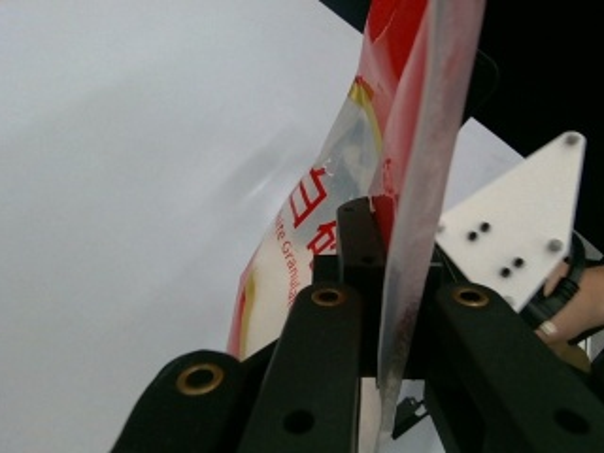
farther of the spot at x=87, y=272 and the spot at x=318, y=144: The spot at x=318, y=144.
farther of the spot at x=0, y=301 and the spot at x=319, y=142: The spot at x=319, y=142.
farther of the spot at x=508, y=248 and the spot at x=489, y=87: The spot at x=489, y=87.
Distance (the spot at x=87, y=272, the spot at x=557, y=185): 26.9 cm.
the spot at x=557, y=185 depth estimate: 18.0 cm.
